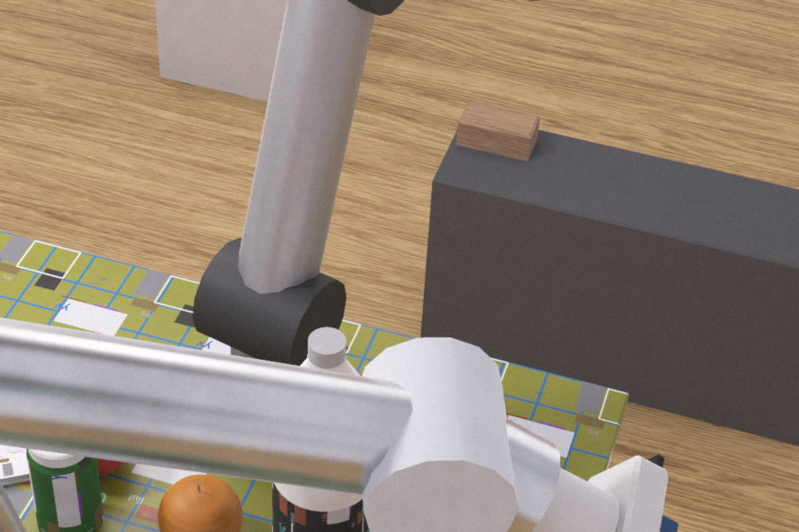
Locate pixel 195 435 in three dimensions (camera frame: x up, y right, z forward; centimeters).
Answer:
(-9.7, -11.6, 95.8)

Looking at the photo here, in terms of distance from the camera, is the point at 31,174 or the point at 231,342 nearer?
the point at 231,342

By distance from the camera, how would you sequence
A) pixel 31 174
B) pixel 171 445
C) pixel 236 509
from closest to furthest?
pixel 171 445 → pixel 236 509 → pixel 31 174

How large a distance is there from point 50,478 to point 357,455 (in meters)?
0.562

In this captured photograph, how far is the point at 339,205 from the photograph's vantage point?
3.176m

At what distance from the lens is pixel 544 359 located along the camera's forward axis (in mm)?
2828

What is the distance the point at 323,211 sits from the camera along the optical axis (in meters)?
1.496

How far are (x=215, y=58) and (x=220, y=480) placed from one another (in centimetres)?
195.1

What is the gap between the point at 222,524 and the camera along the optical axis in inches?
58.95

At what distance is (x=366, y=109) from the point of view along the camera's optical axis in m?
3.399

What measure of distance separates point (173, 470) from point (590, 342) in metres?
1.277

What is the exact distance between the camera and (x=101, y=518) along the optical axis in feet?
5.069

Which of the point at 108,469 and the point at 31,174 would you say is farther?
the point at 31,174

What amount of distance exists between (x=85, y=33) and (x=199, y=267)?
2.538 ft

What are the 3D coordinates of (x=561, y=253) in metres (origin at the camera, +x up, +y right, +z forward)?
(0.019, 0.257, 2.664)

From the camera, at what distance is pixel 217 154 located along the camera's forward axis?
3.273 m

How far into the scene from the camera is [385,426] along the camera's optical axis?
0.995 meters

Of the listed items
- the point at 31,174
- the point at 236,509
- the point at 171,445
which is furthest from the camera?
the point at 31,174

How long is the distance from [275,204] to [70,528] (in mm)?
349

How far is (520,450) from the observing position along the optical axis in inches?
40.52

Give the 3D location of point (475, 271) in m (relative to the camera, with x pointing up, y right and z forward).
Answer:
(-0.009, 0.124, 2.746)

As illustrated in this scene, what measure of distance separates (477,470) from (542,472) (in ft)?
0.216

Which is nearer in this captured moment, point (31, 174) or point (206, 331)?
point (206, 331)
